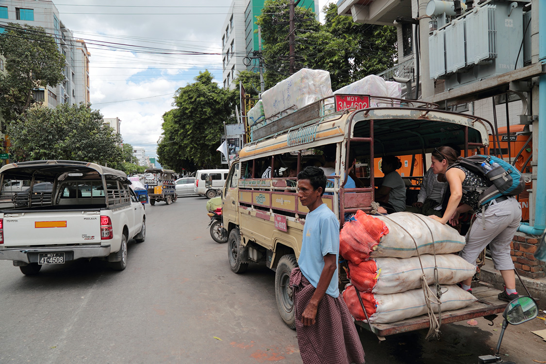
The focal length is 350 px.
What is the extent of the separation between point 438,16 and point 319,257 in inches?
283

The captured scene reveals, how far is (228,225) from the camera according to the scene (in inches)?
265

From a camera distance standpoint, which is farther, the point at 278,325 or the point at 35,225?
the point at 35,225

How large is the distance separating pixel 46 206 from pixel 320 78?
606cm

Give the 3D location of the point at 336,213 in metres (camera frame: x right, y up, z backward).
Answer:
(0.57, -0.28, -3.18)

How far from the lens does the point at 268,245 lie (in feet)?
14.9

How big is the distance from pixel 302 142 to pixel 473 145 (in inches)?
78.0

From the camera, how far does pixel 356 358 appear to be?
241 centimetres

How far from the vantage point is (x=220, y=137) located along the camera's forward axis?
2803cm

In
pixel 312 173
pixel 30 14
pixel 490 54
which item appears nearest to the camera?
pixel 312 173

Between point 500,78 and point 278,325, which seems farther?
point 500,78

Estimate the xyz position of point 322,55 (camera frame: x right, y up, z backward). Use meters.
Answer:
(2.40, 6.21, -17.36)

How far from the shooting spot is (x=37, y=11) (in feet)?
124

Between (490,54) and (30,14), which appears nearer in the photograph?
(490,54)

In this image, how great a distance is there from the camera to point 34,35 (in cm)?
2289

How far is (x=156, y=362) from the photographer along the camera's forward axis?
127 inches

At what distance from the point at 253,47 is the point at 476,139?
121 ft

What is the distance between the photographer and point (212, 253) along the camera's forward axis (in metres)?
7.98

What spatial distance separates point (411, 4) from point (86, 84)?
6111cm

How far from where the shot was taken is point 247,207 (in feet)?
18.0

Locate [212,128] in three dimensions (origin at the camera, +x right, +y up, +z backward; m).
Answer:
(-4.78, 4.19, -27.98)

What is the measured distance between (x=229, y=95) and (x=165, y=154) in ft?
51.6

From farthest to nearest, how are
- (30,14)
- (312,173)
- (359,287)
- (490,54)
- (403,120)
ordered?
(30,14) > (490,54) > (403,120) > (359,287) > (312,173)
